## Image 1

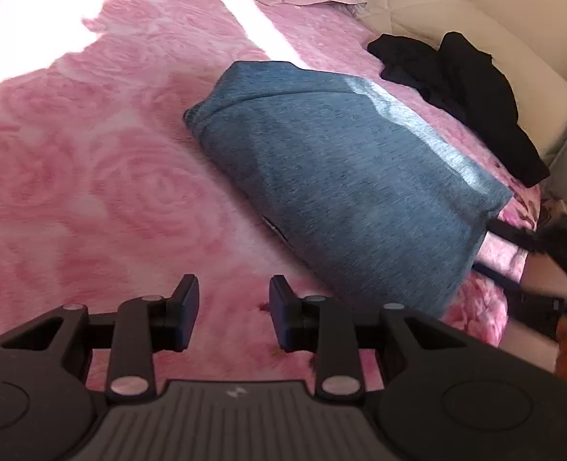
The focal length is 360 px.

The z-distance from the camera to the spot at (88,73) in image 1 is two hundred ninety-one millimetres.
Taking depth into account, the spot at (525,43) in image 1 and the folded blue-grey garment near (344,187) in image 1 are one thousand forty-five millimetres apart.
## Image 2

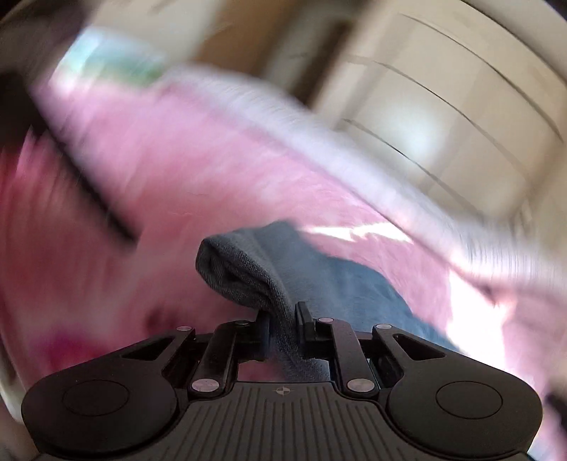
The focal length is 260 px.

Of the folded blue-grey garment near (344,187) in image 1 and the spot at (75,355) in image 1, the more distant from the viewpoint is the folded blue-grey garment near (344,187) in image 1.
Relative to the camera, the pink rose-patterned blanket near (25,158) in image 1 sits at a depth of two hundred one millimetres.
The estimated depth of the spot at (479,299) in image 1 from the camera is three hundred thirty millimetres.
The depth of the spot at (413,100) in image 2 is one thousand six hundred fifty millimetres.
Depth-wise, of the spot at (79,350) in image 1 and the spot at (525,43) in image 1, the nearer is the spot at (79,350) in image 1.
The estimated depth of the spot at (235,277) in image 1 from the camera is two hundred twenty-three millimetres.
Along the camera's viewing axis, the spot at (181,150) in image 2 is four hundred four millimetres out.
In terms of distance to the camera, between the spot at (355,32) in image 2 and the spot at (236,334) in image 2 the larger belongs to the spot at (355,32) in image 2.
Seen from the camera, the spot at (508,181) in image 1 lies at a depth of five hundred ninety-three millimetres.
